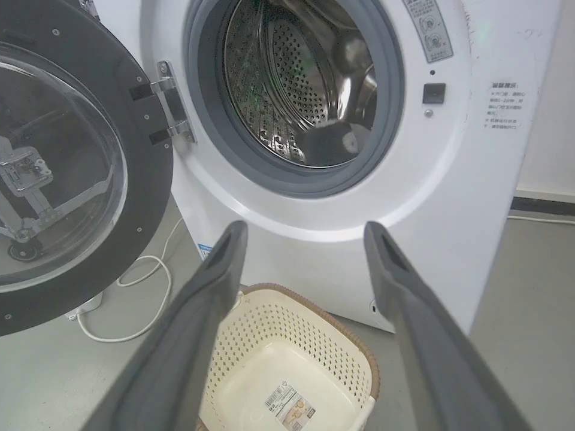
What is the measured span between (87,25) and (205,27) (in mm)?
153

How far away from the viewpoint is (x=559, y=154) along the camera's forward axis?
27.65 inches

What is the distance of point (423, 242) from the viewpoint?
1.346 ft

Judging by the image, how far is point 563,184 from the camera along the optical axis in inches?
28.85

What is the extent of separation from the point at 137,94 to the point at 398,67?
38.2 centimetres

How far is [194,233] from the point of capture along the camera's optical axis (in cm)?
70.1

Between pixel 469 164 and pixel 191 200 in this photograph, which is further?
pixel 191 200

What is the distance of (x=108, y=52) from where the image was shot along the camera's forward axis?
1.336 feet

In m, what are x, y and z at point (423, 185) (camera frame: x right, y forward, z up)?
(0.177, 0.377, 0.040)

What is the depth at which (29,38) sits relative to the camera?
339mm

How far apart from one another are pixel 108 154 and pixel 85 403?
0.52m

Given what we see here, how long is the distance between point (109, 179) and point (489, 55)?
0.50 meters

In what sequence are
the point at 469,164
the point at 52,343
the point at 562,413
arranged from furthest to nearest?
1. the point at 52,343
2. the point at 562,413
3. the point at 469,164

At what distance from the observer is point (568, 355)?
499 millimetres

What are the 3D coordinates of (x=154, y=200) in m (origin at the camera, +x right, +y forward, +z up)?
(-0.229, 0.511, 0.027)

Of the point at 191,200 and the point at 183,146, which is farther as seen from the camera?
the point at 191,200

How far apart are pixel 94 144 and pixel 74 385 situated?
1.813ft

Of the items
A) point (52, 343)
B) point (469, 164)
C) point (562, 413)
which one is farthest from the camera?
point (52, 343)

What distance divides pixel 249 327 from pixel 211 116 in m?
0.41

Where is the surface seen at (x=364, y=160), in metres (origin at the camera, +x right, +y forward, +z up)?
(0.105, 0.400, 0.076)

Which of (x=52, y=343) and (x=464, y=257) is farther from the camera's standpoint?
(x=52, y=343)

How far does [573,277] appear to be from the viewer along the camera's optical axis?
2.040 ft

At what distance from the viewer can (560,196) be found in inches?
29.44
